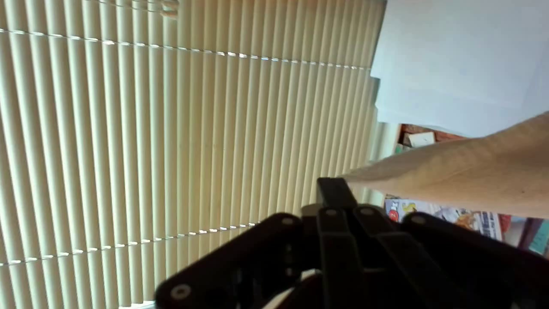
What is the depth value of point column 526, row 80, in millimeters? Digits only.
389
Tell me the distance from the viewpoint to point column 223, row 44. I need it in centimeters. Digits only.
49.1
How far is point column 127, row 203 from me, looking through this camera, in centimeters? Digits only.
50.5
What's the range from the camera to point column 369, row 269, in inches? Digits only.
3.9
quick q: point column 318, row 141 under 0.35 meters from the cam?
no
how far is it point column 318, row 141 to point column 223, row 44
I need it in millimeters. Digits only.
259
